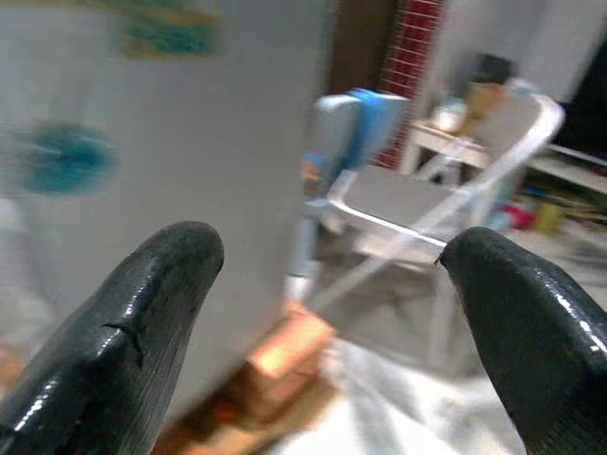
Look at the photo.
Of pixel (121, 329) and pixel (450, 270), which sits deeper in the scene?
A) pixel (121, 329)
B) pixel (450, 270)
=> B
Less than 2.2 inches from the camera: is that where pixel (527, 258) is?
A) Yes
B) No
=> B
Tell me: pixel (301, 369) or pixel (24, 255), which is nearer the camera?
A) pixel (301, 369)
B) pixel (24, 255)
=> B
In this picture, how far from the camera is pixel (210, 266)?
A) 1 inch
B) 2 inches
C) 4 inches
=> C
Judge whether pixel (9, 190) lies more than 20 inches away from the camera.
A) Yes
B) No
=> B
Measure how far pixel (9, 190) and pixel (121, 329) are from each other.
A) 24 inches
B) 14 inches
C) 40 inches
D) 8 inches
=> B
